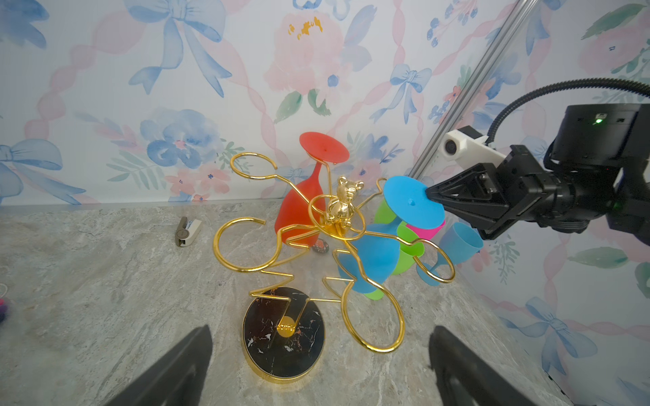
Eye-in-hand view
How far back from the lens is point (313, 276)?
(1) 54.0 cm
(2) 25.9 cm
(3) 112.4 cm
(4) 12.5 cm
1
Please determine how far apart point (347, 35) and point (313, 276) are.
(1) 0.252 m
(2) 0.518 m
2
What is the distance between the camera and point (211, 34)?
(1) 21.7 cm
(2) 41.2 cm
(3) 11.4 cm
2
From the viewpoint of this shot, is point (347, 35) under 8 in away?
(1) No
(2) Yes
1
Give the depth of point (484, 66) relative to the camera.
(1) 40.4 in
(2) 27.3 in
2
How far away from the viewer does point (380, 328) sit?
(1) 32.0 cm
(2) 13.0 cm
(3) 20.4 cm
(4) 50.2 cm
4
